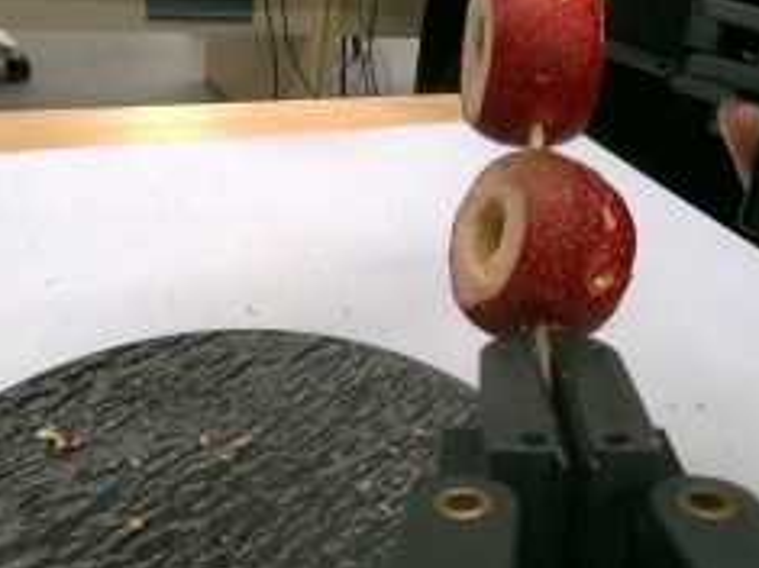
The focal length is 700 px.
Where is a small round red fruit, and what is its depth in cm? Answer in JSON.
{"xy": [544, 240], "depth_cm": 9.5}
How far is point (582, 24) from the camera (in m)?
0.102
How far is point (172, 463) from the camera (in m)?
0.219
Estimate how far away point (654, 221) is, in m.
0.480
